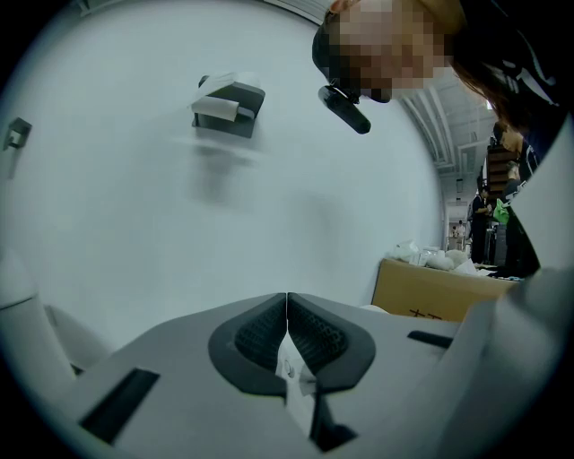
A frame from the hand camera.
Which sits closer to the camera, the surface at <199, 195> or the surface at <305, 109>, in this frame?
the surface at <199, 195>
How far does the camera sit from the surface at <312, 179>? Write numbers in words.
forty-four centimetres
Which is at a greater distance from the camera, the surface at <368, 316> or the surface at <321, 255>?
the surface at <321, 255>
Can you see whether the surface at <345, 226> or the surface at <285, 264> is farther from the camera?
the surface at <345, 226>
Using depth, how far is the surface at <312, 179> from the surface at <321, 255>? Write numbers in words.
twenty-seven centimetres
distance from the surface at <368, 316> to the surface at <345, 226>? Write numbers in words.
forty-nine centimetres
